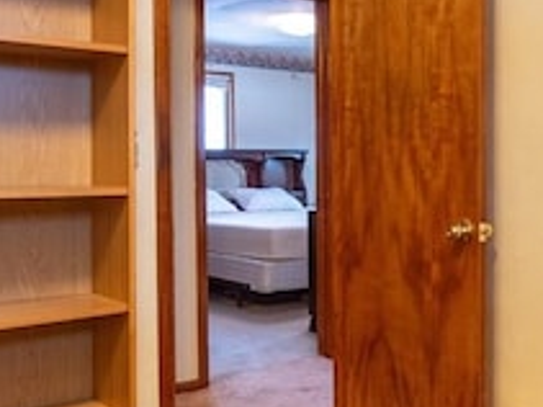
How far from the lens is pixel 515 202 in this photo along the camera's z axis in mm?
2423

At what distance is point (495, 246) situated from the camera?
8.22 feet

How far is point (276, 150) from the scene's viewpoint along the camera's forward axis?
8.35m

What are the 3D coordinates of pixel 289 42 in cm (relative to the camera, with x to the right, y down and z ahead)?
(23, -165, 797)

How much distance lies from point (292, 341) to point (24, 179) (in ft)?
9.20

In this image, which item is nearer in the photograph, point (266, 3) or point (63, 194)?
point (63, 194)

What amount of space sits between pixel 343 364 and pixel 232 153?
4.85 m

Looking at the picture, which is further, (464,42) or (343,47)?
(343,47)

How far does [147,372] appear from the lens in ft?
8.45

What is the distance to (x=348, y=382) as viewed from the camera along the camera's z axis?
3.04 metres

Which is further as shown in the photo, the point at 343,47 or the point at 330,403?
the point at 330,403

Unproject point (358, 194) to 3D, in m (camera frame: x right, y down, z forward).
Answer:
(0.34, -0.03, 2.89)

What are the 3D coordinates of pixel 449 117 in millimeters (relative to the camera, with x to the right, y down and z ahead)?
(584, -281, 2433)

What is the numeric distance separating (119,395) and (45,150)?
72 centimetres

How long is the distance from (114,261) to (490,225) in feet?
3.85

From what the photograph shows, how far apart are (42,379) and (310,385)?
1.77m

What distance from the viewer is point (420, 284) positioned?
8.55 ft

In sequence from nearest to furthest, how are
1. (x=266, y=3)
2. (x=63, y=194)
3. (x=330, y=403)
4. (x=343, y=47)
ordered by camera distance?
(x=63, y=194)
(x=343, y=47)
(x=330, y=403)
(x=266, y=3)

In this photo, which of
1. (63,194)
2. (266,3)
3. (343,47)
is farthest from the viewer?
(266,3)

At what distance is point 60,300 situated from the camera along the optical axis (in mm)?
2299

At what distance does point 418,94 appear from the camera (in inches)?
101

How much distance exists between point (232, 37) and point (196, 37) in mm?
3813

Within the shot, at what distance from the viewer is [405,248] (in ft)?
8.77
